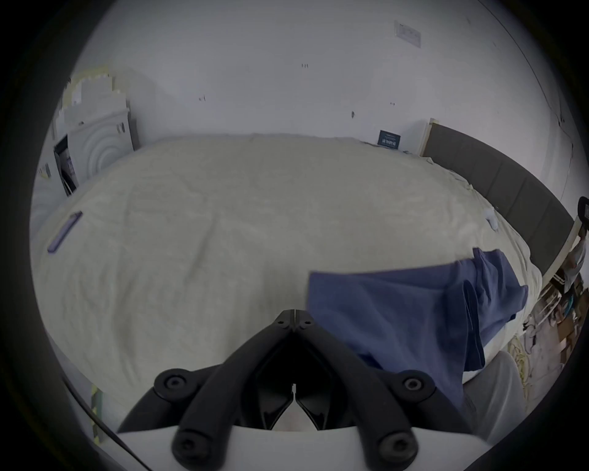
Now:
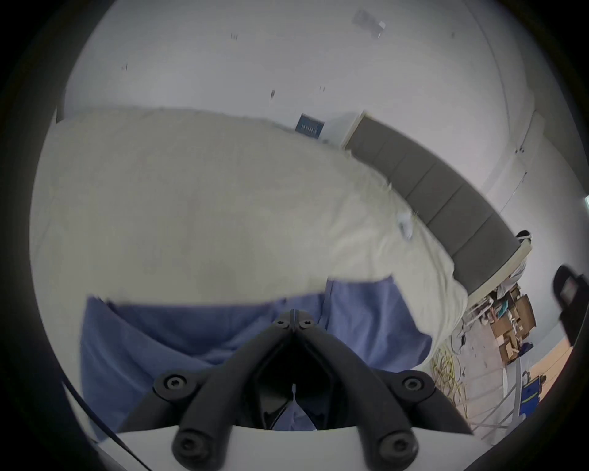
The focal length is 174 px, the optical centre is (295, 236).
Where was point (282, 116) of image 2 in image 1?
[365, 133]
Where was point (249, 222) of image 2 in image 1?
[411, 219]
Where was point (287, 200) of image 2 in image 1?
[421, 203]
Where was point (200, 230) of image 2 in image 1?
[389, 224]
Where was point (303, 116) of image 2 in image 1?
[382, 131]
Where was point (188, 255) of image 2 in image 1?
[393, 240]
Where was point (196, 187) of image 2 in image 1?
[364, 194]
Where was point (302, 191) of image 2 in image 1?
[424, 197]
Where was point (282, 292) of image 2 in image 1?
[448, 262]
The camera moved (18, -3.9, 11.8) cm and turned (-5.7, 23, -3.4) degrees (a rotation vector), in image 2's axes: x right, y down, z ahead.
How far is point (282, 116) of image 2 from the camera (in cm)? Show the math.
Match in image 1: (365, 133)
Lens distortion: too large to triangulate
Depth by eye ≈ 90.6 cm
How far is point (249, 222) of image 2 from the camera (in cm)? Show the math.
Match in image 1: (411, 219)
Lens distortion: too large to triangulate
Depth by eye ≈ 26.6 cm
